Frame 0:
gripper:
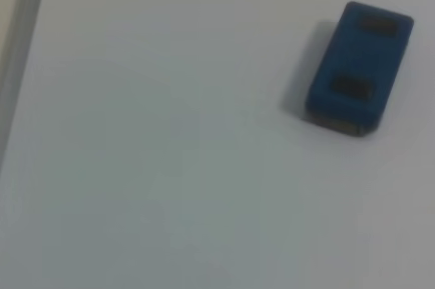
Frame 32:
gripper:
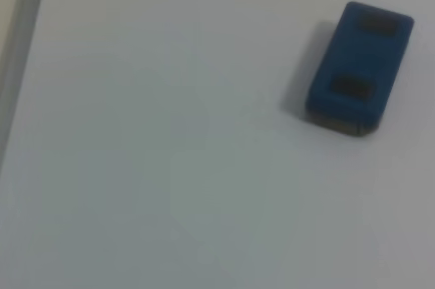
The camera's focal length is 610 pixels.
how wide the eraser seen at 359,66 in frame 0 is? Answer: 5.3 cm
